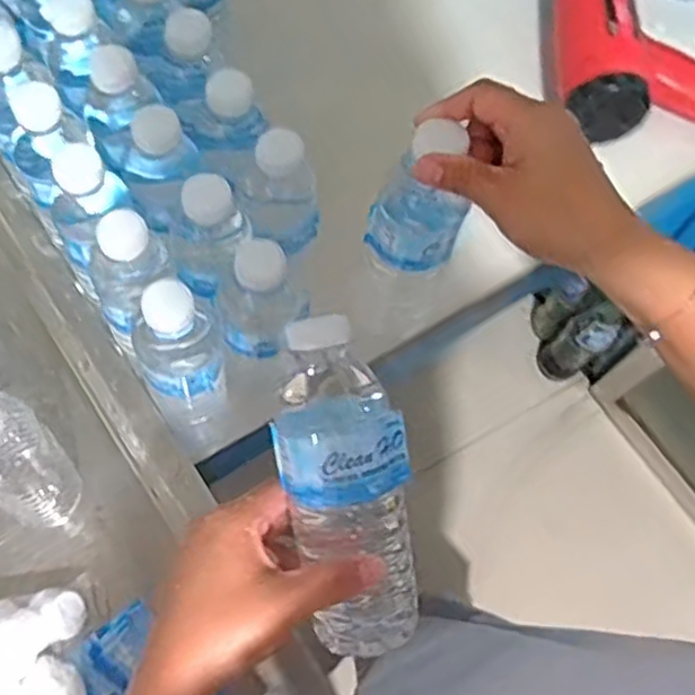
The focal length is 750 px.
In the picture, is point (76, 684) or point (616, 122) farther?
point (616, 122)

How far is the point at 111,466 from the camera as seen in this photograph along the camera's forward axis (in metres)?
0.531

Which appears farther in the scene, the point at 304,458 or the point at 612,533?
the point at 612,533

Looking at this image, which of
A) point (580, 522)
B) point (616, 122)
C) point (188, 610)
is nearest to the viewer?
point (188, 610)

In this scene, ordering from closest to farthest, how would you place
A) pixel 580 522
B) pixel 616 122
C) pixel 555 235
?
pixel 555 235
pixel 616 122
pixel 580 522

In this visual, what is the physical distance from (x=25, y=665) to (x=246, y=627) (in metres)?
0.204

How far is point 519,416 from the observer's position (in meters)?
1.526

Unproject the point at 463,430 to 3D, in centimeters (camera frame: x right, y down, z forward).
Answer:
(21.8, 17.3, 149.9)

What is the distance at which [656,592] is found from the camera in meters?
1.469

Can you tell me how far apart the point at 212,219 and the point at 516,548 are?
45.55 inches

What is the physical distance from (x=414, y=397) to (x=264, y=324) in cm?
100.7

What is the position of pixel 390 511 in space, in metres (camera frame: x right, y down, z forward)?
(0.020, 0.083, 0.370)

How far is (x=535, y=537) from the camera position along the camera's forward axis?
1.475 meters

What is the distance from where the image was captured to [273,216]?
0.541 meters

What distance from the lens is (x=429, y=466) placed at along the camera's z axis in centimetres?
145.9

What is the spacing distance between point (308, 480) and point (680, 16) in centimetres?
69.1

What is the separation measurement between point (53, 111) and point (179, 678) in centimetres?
36.9

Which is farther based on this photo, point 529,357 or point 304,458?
point 529,357

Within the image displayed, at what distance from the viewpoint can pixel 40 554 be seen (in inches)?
19.42

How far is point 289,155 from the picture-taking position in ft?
1.633

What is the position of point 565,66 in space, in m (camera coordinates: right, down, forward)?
(0.184, -0.239, 0.711)

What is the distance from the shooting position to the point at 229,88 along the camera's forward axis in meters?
0.510

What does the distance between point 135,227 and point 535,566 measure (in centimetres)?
120.7
